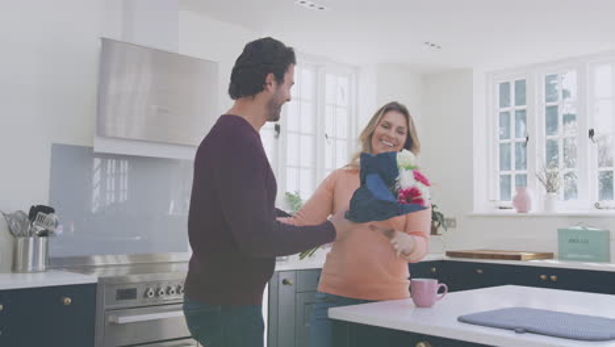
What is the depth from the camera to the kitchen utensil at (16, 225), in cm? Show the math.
Edges: (0, 213), (26, 213)
Real size across the line of sight ≈ 13.6 cm
Apparent size = 26 - 0 = 26 px
Focal length ≈ 620 px
Depth = focal length * real size / apparent size = 620 * 13.6 / 26 = 324.3 cm
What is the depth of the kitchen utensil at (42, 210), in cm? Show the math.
Edges: (28, 218), (54, 208)
Real size across the line of sight ≈ 14.1 cm
Apparent size = sqrt((54 - 28)^2 + (218 - 208)^2) = 28 px
Depth = focal length * real size / apparent size = 620 * 14.1 / 28 = 312.2 cm
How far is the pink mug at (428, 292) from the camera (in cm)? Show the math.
Edges: (409, 290), (448, 290)
Real size across the line of sight ≈ 11.1 cm
Apparent size = 448 - 409 = 39 px
Depth = focal length * real size / apparent size = 620 * 11.1 / 39 = 176.5 cm
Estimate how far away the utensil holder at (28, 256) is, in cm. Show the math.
Edges: (30, 236), (30, 272)
Real size across the line of sight ≈ 18.0 cm
Apparent size = 272 - 236 = 36 px
Depth = focal length * real size / apparent size = 620 * 18.0 / 36 = 310.0 cm
